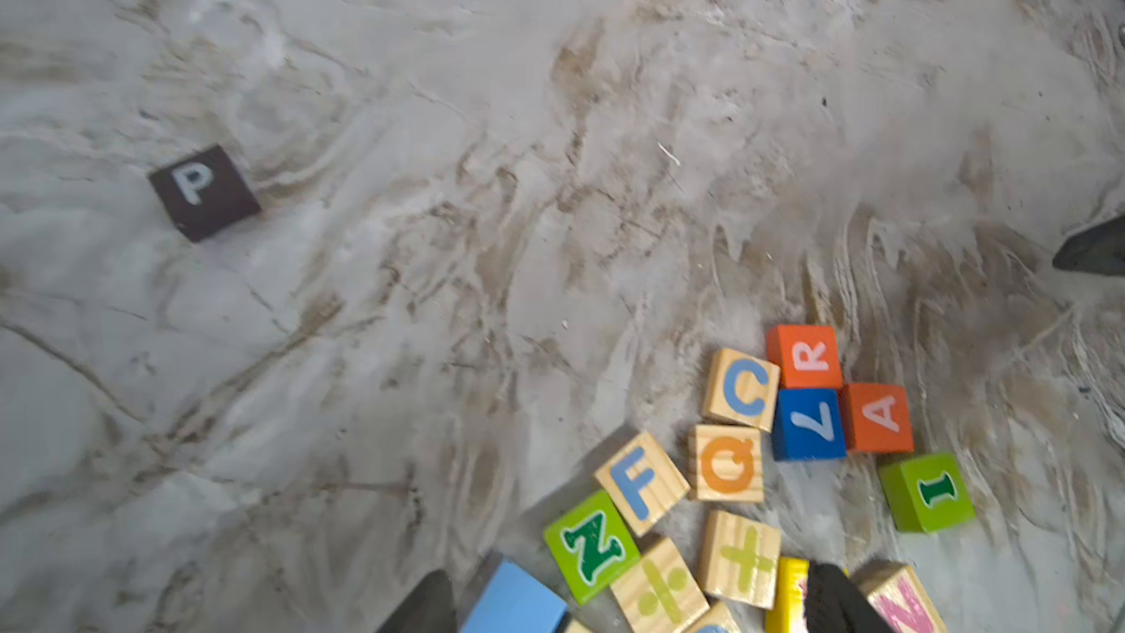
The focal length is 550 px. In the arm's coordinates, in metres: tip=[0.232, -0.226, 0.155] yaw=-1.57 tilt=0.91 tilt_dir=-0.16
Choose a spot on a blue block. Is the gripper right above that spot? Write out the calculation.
Blue block: at (519, 613)
Going straight down, the gripper lands at: (570, 571)
Offset right in the picture ≈ -0.018 m
Offset up in the picture ≈ -0.013 m
Picture right, in the arm's axes = (cos(yaw), sin(yaw)) = (cos(-1.57), sin(-1.57)) = (0.001, -1.000)
Picture up, in the arm's axes = (-sin(yaw), cos(yaw)) = (1.000, 0.001)
Move = offset right × picture right + offset up × picture up = -0.018 × (0.001, -1.000) + (-0.013) × (1.000, 0.001) = (-0.013, 0.018) m
New position = tip + move = (0.232, -0.226) + (-0.013, 0.018) = (0.219, -0.208) m
Distance to move = √((-0.013)² + 0.018²) = 0.022 m
Lined up (within 0.02 m)? 0.022 ≥ 0.02, so no
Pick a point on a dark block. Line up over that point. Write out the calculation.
Dark block: at (200, 186)
Going straight down, the gripper lands at: (570, 571)
Offset right in the picture ≈ -0.165 m
Offset up in the picture ≈ 0.139 m
Picture right, in the arm's axes = (cos(yaw), sin(yaw)) = (cos(-1.57), sin(-1.57)) = (0.001, -1.000)
Picture up, in the arm's axes = (-sin(yaw), cos(yaw)) = (1.000, 0.001)
Move = offset right × picture right + offset up × picture up = -0.165 × (0.001, -1.000) + 0.139 × (1.000, 0.001) = (0.139, 0.165) m
New position = tip + move = (0.232, -0.226) + (0.139, 0.165) = (0.371, -0.061) m
Distance to move = √(0.139² + 0.165²) = 0.216 m
Lined up before the move (within 0.02 m)? 0.216 ≥ 0.02, so no
